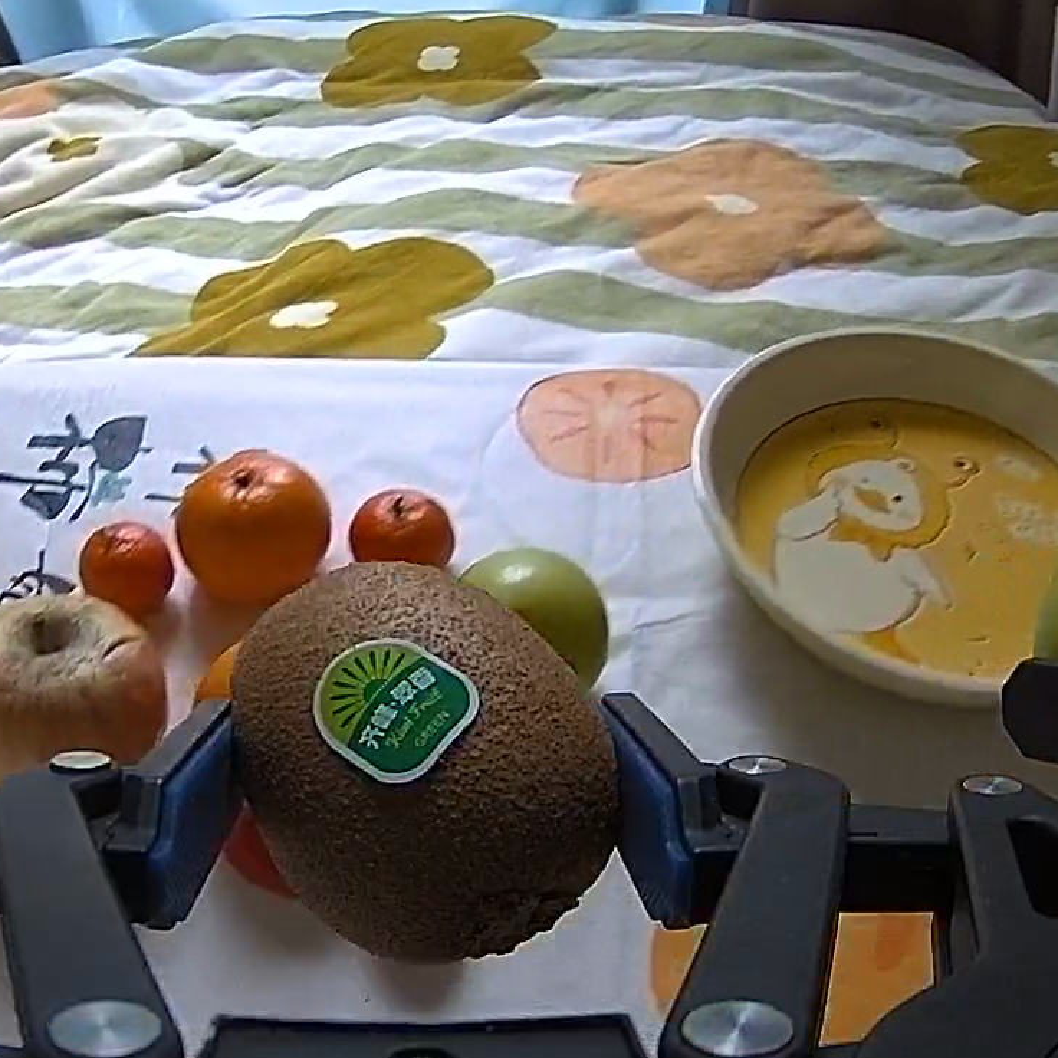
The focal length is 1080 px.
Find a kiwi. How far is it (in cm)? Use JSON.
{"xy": [483, 834], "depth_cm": 12.2}
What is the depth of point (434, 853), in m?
0.12
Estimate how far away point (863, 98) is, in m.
1.12
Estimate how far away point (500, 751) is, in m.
0.12
